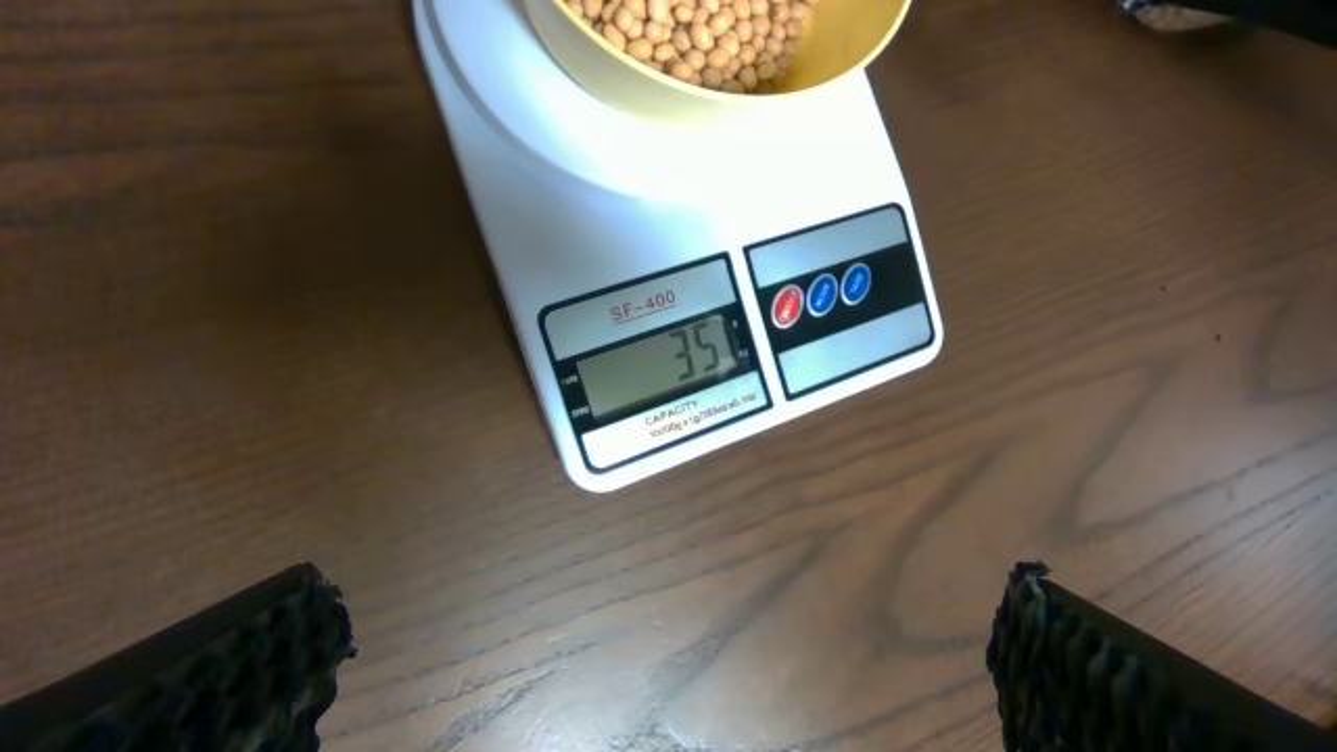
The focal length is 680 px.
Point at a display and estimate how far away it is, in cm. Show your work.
Location: (679, 358)
Edge pixels: (586, 388), (729, 342)
Size in the image = √((729 - 586)² + (388 - 342)²) = 150 px
Physical size ≈ 5.1 cm
Depth = focal length × physical size / size in the image = 680 × 5.1 / 150 = 23.1 cm
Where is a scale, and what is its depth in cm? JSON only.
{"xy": [707, 249], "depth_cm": 22.6}
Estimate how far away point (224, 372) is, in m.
0.201
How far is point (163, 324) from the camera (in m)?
0.198
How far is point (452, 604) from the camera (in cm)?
21.4
